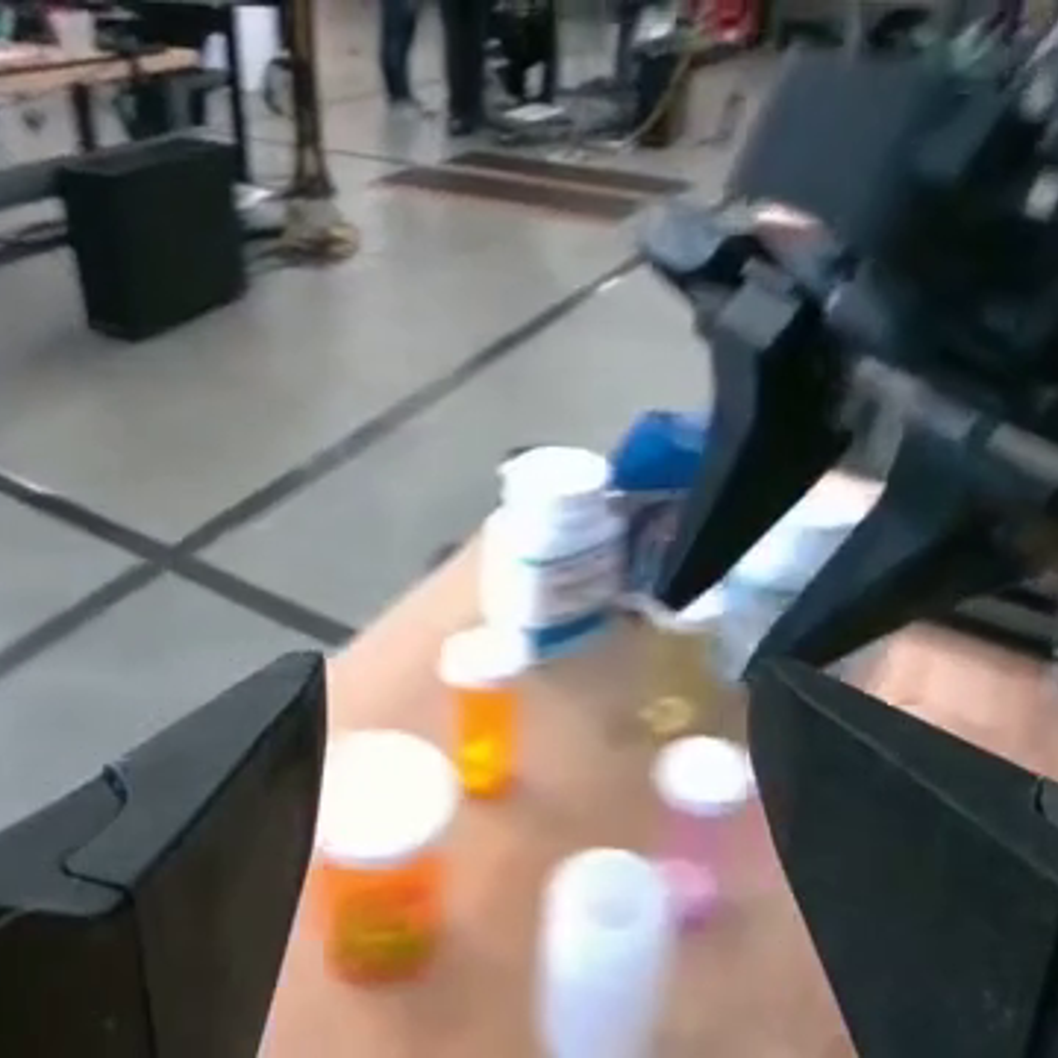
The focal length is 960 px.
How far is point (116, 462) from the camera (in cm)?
257.5
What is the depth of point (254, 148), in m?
4.700
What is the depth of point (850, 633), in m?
0.258
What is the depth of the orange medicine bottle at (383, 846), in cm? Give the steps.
True size ≈ 7.6 cm
Opposite edges: (367, 984), (398, 733)
Apparent size = √((398 - 367)² + (984 - 733)²) = 253 px
Depth = focal length × true size / apparent size = 960 × 7.6 / 253 = 28.8 cm
